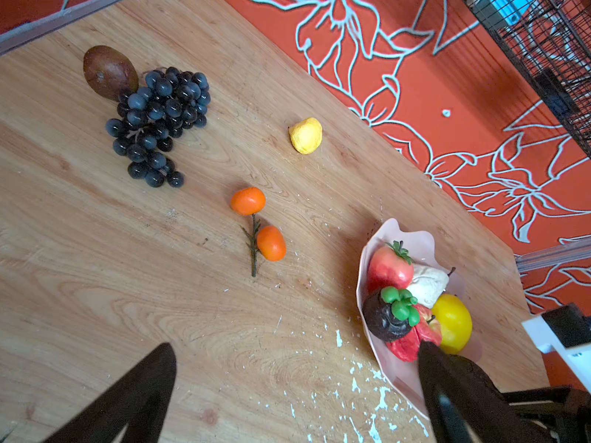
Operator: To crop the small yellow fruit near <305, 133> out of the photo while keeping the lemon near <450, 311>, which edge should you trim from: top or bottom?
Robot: top
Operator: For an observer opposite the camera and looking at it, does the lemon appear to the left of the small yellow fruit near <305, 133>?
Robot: yes
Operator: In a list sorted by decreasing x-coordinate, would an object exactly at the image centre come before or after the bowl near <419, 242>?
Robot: after
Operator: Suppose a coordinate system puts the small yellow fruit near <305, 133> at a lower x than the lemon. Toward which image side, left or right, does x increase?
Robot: right
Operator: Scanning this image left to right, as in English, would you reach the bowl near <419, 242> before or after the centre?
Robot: after
